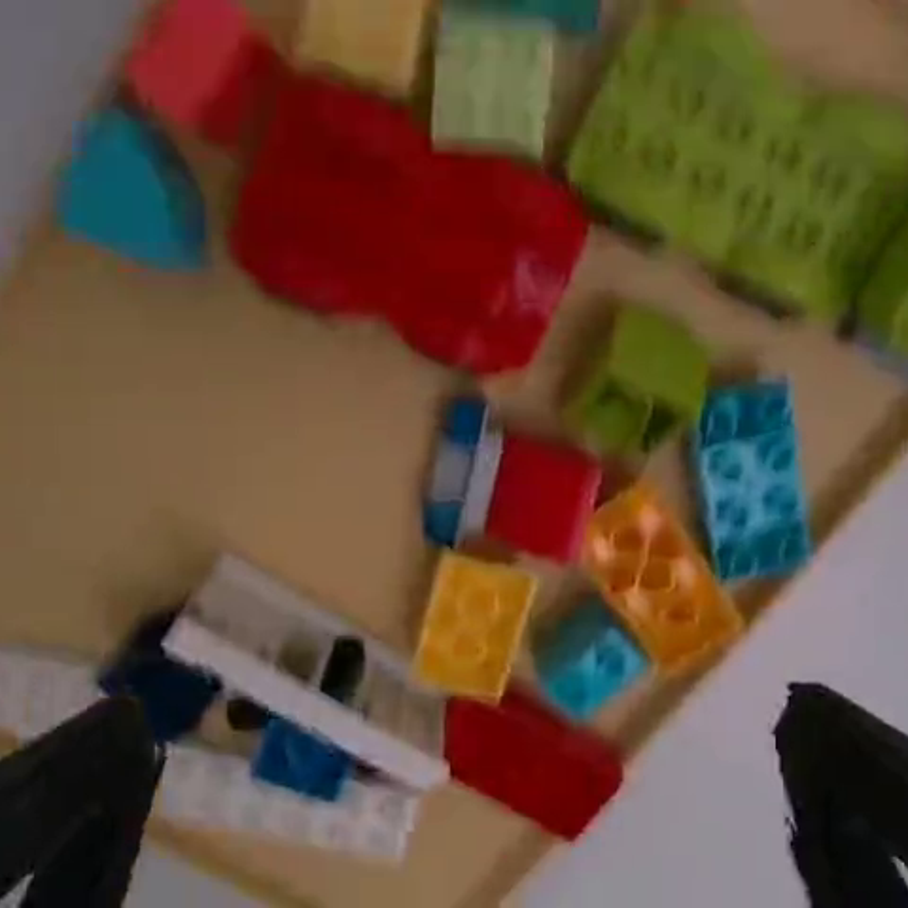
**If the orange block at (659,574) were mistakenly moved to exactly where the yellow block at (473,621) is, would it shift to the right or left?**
left

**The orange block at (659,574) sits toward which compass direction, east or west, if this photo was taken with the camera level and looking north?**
east

